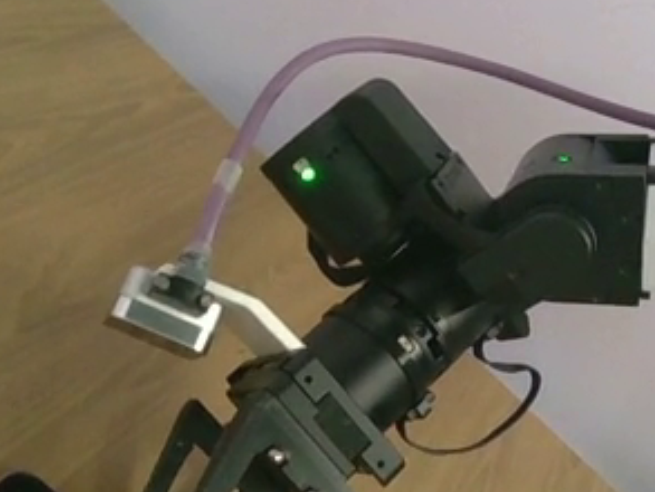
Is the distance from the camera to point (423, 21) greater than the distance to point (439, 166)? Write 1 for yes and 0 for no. 1
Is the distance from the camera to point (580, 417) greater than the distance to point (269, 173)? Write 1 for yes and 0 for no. 1
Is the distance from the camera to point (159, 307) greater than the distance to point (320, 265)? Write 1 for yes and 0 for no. 0
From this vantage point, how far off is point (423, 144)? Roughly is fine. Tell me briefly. Estimated at 39 centimeters.
